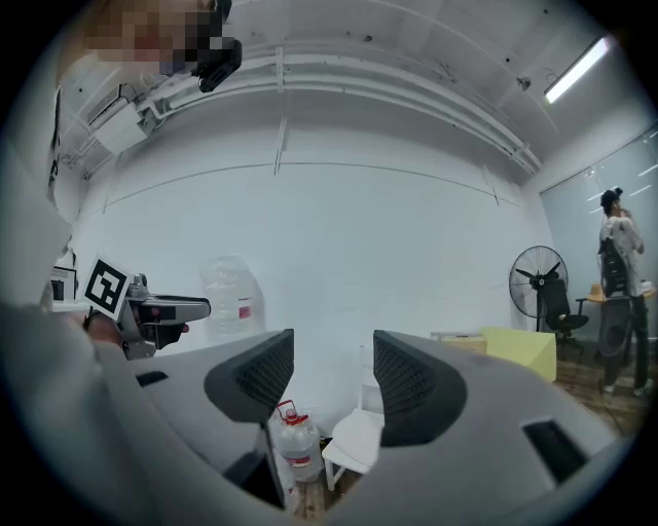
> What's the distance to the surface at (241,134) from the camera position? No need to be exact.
Looks like 118 cm.
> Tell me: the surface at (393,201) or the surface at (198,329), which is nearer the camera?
The surface at (198,329) is closer.
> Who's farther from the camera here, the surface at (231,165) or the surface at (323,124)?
The surface at (323,124) is the farther one.
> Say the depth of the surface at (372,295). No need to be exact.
The camera is 101 cm from the surface at (372,295).
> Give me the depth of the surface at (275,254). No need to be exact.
The camera is 100 cm from the surface at (275,254).
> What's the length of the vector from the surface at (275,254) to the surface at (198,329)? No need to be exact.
About 78 cm, straight-line.
